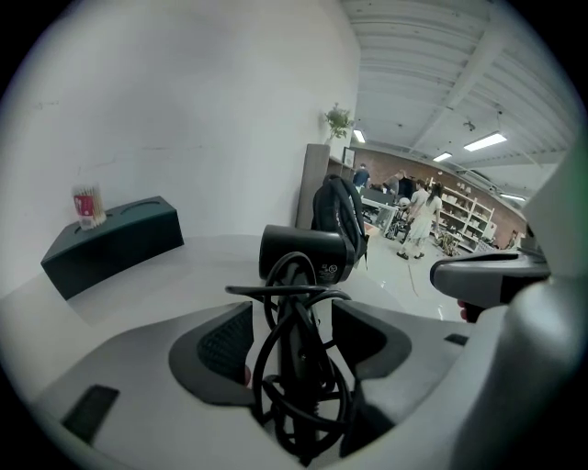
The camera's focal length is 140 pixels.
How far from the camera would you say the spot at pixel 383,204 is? 115.7 inches
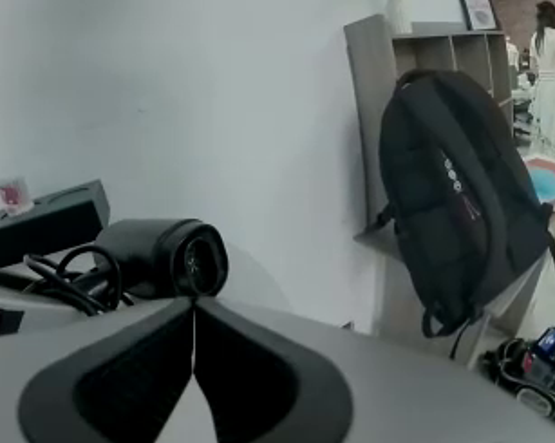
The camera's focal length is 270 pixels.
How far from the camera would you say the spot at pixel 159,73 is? 17.9 inches
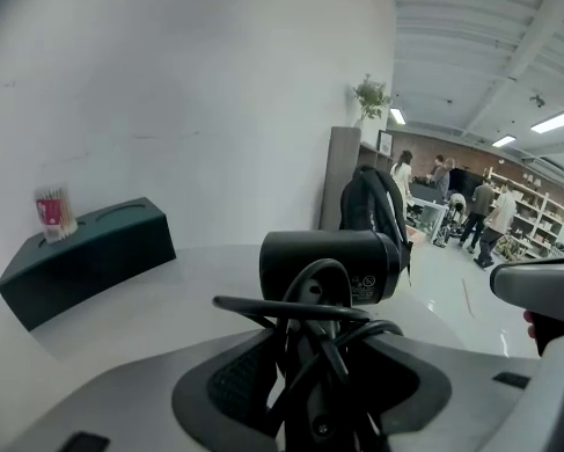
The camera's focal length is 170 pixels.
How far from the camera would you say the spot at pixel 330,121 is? 26.8 inches
